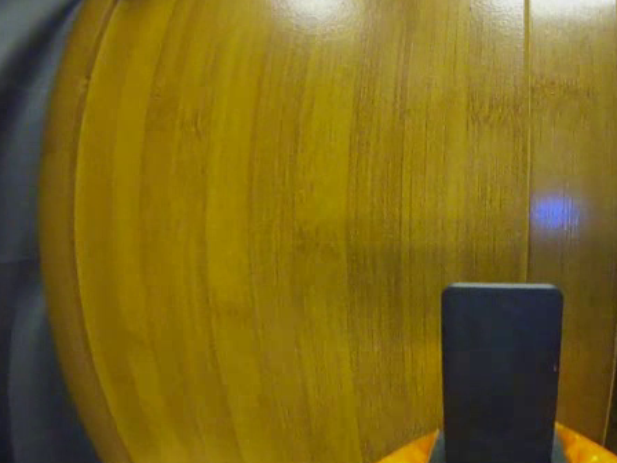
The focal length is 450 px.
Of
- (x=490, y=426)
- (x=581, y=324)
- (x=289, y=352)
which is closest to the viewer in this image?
(x=490, y=426)

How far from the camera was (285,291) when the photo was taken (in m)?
0.167

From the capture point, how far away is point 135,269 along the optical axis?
0.200 meters

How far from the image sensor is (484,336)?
101 millimetres

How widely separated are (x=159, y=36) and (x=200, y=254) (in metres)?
0.119

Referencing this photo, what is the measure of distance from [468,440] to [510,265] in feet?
0.218

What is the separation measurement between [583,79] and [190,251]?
0.551 ft

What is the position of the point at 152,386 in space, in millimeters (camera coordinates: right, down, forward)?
(-86, 83, 203)

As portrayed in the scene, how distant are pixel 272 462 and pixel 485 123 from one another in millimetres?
184

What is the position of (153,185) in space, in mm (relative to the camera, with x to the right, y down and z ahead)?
(-72, -23, 192)

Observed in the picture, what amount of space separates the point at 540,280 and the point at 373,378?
7.4cm

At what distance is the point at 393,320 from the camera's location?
5.93 inches

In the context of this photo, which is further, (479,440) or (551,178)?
(551,178)

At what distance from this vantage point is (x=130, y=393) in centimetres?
21.1

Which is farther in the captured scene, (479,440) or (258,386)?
(258,386)

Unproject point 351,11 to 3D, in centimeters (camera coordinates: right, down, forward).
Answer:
(0.9, -9.5, 15.1)

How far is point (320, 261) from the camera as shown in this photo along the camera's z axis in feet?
0.525

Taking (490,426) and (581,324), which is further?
(581,324)

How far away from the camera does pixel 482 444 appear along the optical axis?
100 millimetres

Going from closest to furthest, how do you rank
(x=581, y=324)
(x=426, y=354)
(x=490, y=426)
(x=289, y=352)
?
(x=490, y=426) < (x=581, y=324) < (x=426, y=354) < (x=289, y=352)

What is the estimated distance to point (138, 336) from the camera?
0.204m

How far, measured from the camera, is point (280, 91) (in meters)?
0.164

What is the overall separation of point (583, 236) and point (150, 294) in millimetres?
183
